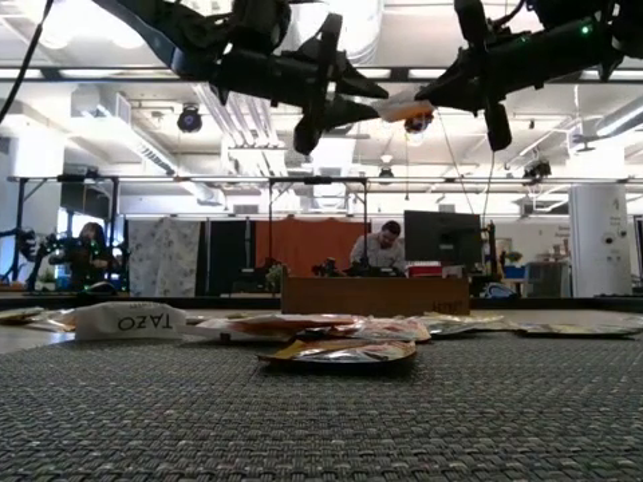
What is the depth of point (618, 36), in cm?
46.9
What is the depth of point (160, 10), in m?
0.50
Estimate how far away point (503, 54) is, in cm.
49.8
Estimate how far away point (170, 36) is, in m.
0.50
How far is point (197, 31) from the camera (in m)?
0.51
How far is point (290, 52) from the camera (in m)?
0.57
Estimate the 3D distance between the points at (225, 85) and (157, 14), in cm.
10.5
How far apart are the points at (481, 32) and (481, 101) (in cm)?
8.9
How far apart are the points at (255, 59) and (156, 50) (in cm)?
12.0
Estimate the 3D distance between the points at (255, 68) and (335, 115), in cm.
11.7
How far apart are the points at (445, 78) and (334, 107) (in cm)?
14.6
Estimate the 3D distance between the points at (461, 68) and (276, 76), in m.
0.22
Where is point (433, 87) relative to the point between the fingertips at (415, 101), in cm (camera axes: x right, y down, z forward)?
1.7, -0.9, -2.4
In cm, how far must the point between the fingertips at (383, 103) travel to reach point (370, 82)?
3.5
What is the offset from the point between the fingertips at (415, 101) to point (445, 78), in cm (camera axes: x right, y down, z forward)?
3.1, -2.0, -2.5
